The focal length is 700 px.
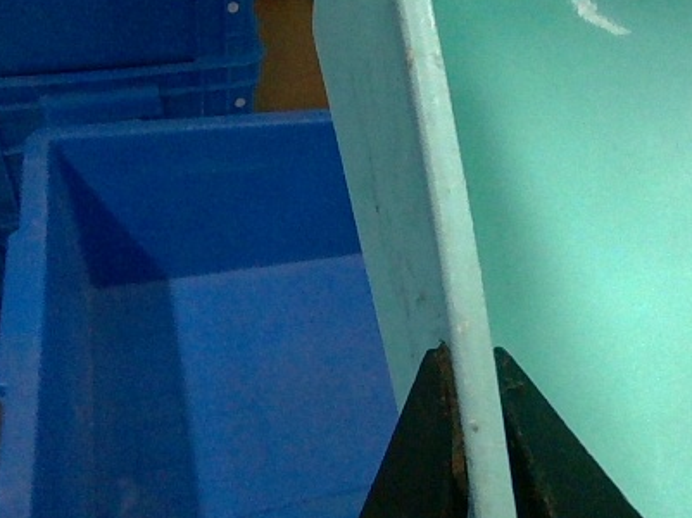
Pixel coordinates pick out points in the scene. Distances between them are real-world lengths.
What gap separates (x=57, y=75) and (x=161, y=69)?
89mm

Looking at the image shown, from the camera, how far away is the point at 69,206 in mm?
585

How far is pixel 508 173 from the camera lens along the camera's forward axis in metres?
0.174

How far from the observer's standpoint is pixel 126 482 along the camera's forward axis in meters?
0.528

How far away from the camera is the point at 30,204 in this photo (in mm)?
496

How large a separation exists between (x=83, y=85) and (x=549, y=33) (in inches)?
21.92

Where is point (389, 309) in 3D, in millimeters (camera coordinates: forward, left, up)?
(128, -8, -9)

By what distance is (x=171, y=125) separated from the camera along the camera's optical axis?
0.570m

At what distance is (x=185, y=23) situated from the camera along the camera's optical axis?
65.0cm

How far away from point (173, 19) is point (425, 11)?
630mm

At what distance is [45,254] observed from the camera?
0.466 m

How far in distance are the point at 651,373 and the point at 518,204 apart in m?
0.055

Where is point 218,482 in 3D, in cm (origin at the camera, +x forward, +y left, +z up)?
(53.2, 9.3, -16.5)

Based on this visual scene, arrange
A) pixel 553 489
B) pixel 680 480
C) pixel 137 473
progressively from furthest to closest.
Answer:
pixel 137 473, pixel 680 480, pixel 553 489

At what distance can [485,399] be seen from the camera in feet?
0.247

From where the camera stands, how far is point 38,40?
2.022 ft

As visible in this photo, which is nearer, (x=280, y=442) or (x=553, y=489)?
(x=553, y=489)

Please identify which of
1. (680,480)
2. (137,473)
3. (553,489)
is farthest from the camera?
(137,473)

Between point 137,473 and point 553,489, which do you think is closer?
point 553,489

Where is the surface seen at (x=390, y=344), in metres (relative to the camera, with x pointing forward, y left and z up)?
(0.134, -0.009, -0.016)

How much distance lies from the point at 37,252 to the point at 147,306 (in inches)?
7.25

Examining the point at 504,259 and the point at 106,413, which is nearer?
the point at 504,259

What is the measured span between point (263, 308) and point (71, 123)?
9.65 inches
